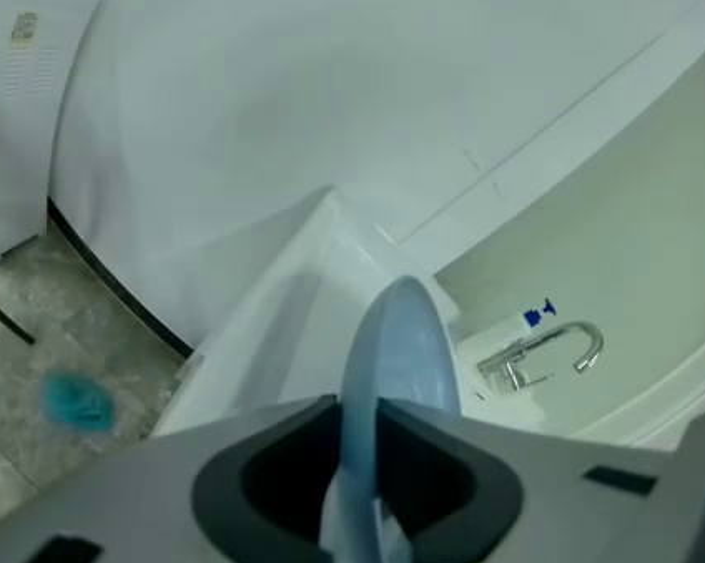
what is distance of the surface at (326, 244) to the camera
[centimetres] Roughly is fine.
33
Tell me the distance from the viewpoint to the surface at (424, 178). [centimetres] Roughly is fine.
39
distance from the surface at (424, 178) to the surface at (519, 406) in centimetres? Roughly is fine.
71
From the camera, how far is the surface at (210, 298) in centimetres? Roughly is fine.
61
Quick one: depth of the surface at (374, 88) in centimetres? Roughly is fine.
33
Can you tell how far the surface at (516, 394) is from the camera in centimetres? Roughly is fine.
53
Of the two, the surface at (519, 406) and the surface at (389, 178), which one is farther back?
surface at (519, 406)
